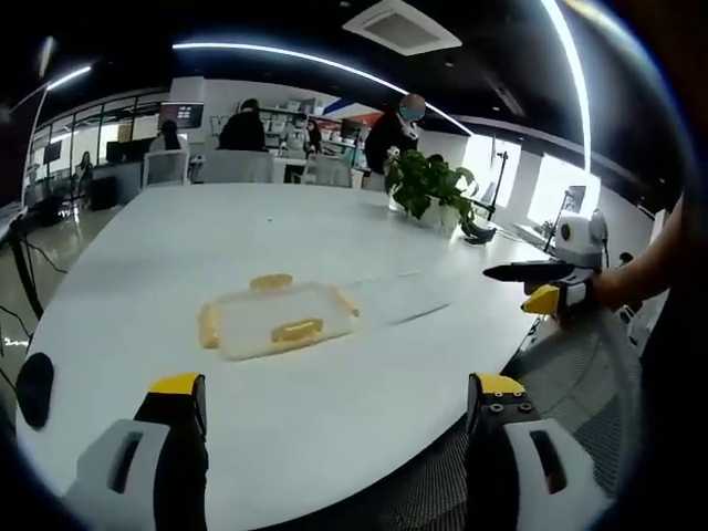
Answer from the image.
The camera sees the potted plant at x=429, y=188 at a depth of 76.7 cm.
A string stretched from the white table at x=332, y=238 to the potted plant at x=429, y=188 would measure 44.1 cm.
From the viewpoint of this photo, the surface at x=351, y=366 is 24.0 cm away.
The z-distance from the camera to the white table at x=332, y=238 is 56.4 cm.
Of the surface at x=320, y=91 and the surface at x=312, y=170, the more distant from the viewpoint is the surface at x=320, y=91.
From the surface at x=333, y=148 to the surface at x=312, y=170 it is 250.0 cm.
